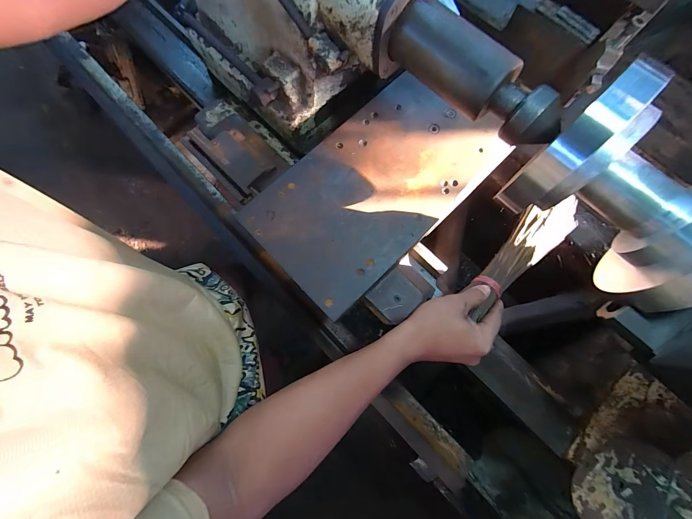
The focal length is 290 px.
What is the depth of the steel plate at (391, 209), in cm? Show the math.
Edges: (302, 291), (492, 114)
True span parallel to the image plane ≈ 39.9 cm
Apparent span = √((492 − 302)² + (291 − 114)²) = 260 px
Depth = focal length × true span ÷ apparent span = 290 × 39.9 ÷ 260 = 44.5 cm
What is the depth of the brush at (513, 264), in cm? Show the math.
Edges: (577, 205), (469, 314)
True span parallel to the image plane ≈ 21.7 cm
Apparent span = √((577 − 469)² + (314 − 205)²) = 153 px
Depth = focal length × true span ÷ apparent span = 290 × 21.7 ÷ 153 = 41.1 cm
